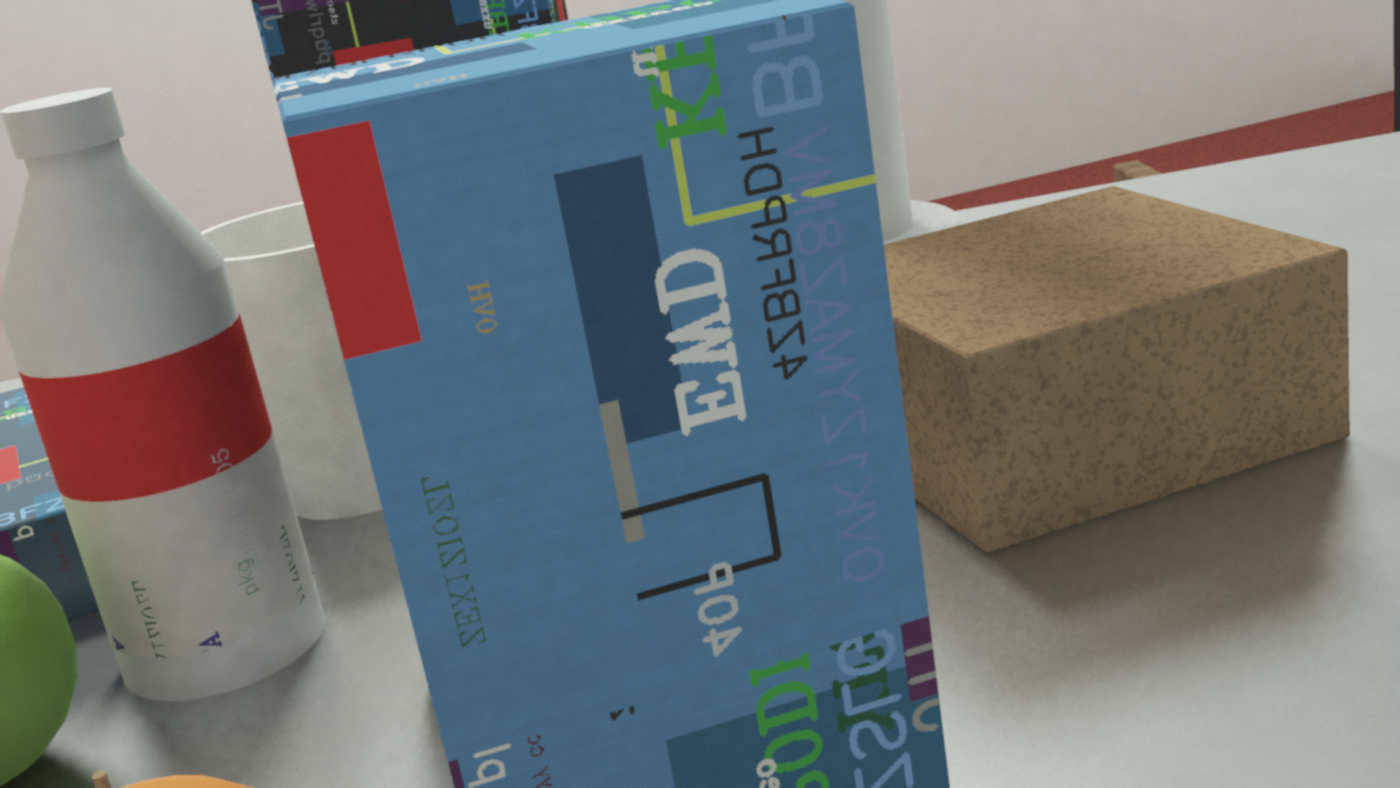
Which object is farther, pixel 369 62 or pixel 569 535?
pixel 369 62

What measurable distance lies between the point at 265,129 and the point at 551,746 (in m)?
3.588

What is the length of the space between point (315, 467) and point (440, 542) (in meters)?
0.295

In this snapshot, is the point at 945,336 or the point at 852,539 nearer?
the point at 852,539

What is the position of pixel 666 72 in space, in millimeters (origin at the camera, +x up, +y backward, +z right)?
(56, -263, -6)

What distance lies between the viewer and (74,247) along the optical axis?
0.413 metres

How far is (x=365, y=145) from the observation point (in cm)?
25.2

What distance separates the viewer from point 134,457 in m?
0.425

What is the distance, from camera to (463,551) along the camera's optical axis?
0.278 metres

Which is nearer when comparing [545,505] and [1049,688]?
[545,505]

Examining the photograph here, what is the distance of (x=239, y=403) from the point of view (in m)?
0.442

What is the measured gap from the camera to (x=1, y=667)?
0.396m

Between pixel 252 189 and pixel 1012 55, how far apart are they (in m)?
2.067

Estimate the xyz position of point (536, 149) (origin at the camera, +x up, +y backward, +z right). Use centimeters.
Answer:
(4.2, -26.0, -2.8)

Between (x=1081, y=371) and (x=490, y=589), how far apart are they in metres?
0.231

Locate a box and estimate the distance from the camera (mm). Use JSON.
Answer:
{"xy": [1109, 357], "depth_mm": 451}

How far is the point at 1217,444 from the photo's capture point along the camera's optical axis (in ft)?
1.555

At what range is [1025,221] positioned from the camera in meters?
0.556
